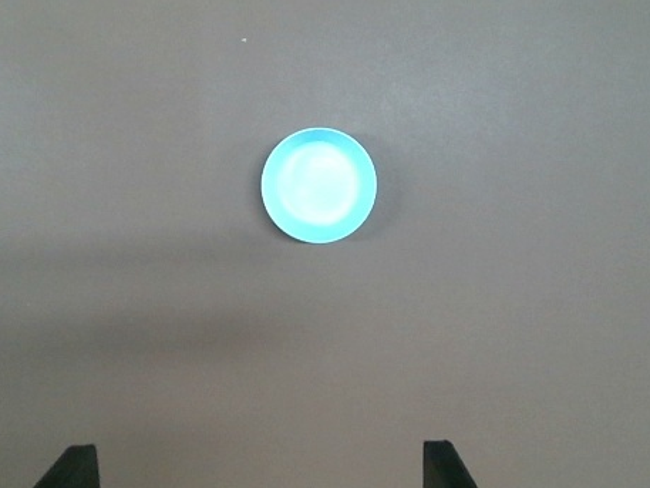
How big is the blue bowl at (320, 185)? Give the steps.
Real span ≈ 12.4 cm
Opposite edges: (260, 186), (377, 186)
Span in pixels = 377 - 260 = 117 px
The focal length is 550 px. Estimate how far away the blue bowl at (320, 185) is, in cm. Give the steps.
Distance = focal length · real span / span in pixels = 550 · 12.4 / 117 = 58.3 cm
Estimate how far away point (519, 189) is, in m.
0.609
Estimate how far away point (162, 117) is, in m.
0.605
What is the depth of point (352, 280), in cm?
62.9
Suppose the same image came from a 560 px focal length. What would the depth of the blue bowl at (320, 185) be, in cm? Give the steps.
Distance = focal length · real span / span in pixels = 560 · 12.4 / 117 = 59.4 cm
